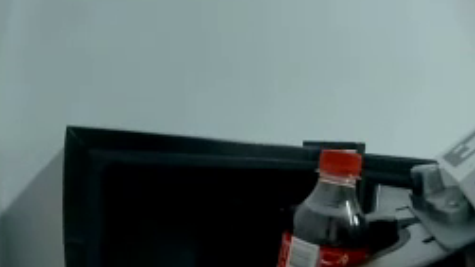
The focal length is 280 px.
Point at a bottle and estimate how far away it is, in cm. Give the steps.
Pixel: (326, 239)
Opposite edges: (294, 217), (364, 217)
Apparent size = 364 − 294 = 70 px
Real size ≈ 4.7 cm
Distance from the camera = focal length × real size / apparent size = 280 × 4.7 / 70 = 18.8 cm
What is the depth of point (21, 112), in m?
0.468
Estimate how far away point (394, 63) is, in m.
1.082
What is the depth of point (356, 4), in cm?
94.5
